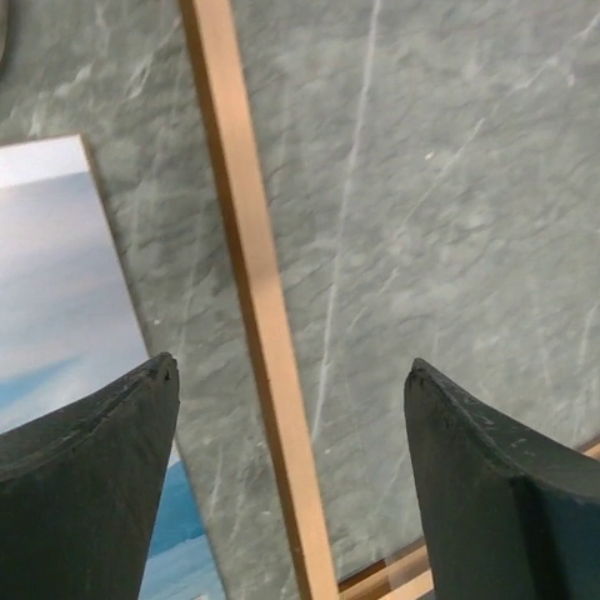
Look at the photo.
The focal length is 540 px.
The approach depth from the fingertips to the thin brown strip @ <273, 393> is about 0.05 meters.
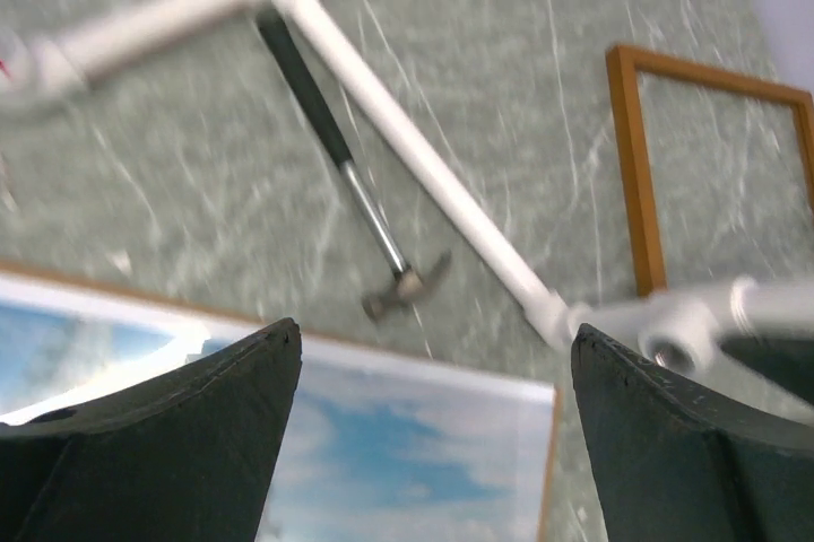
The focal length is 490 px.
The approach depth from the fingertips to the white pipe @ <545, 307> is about 0.16 meters.
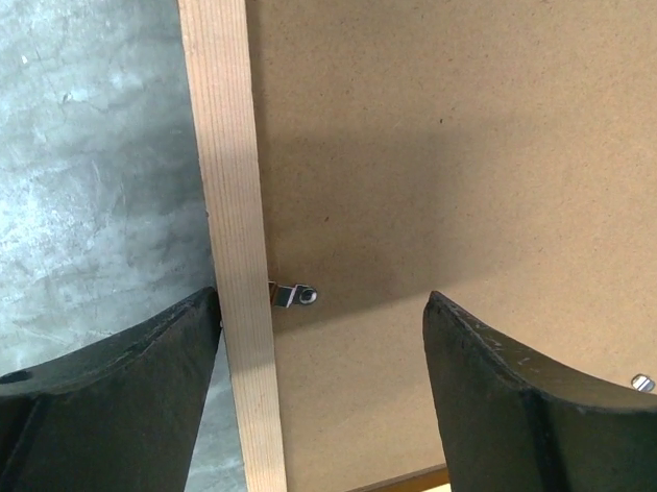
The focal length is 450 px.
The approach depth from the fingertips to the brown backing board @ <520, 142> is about 0.05 meters.
